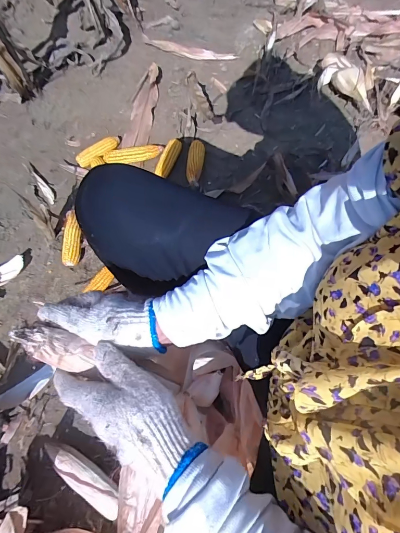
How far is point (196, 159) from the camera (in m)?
0.952
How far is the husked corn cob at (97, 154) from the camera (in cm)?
101.1
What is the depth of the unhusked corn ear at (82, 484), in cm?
67.9
